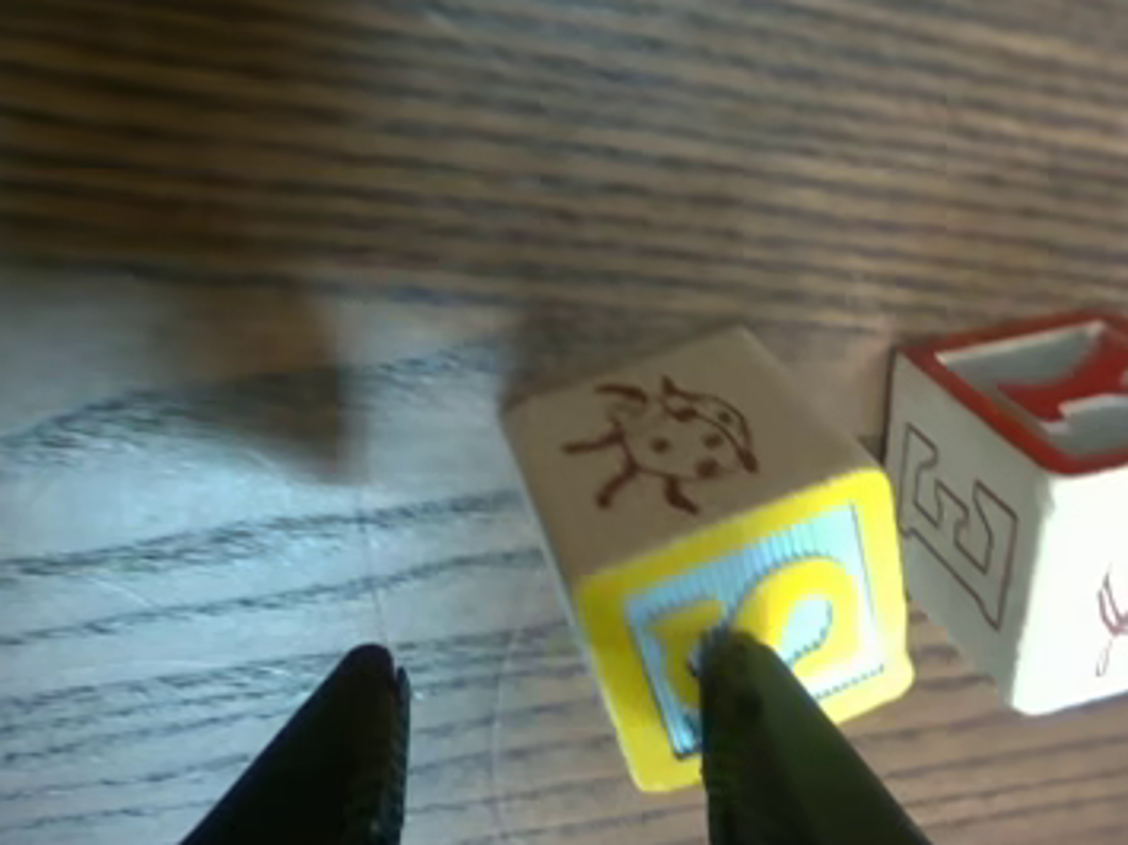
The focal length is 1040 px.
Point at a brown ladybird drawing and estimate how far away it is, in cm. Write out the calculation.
Location: (678, 433)
Endpoints: (589, 440), (751, 451)
Apparent size = sqrt((751 - 589)**2 + (451 - 440)**2) = 162 px
Actual size ~ 1.6 cm
Distance from the camera = focal length * actual size / apparent size = 1040 * 1.6 / 162 = 10.3 cm
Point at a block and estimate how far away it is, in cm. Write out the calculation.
Location: (713, 503)
Endpoints: (571, 605), (888, 493)
Apparent size = sqrt((888 - 571)**2 + (605 - 493)**2) = 336 px
Actual size ~ 2.9 cm
Distance from the camera = focal length * actual size / apparent size = 1040 * 2.9 / 336 = 9.0 cm
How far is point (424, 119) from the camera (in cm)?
9.7
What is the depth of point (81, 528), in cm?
10.7
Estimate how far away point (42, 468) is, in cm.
10.3
